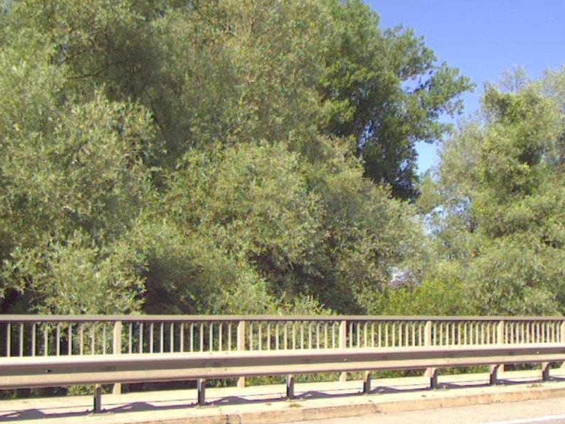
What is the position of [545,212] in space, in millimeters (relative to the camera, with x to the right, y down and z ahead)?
(10691, 78, 29953)

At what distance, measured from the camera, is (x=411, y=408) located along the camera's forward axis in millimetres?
9310

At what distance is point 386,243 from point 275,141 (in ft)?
20.3

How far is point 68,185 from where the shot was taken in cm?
1232

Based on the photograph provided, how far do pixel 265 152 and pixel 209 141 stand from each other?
213cm

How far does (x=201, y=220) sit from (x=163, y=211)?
10.3 feet

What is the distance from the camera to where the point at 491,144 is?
2941cm

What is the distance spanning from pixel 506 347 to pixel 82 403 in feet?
21.6

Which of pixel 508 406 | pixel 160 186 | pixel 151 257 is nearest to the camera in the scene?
pixel 508 406

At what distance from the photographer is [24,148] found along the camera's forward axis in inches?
445

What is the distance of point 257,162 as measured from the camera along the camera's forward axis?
1871 centimetres

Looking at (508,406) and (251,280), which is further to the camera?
(251,280)

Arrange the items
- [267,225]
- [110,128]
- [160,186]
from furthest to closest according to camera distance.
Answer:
[160,186], [267,225], [110,128]

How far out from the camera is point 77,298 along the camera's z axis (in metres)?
10.3

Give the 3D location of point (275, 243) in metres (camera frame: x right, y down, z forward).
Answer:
(-0.20, 0.75, 17.20)

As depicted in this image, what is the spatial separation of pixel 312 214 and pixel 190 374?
13114mm

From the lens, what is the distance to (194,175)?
18.0 meters

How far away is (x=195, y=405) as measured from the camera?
800 cm

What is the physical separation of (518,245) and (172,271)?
47.5ft

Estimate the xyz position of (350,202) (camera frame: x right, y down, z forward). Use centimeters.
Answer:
(221, -27, 2359)

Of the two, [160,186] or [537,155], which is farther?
[537,155]

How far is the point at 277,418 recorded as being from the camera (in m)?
8.12

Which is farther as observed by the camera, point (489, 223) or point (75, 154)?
point (489, 223)
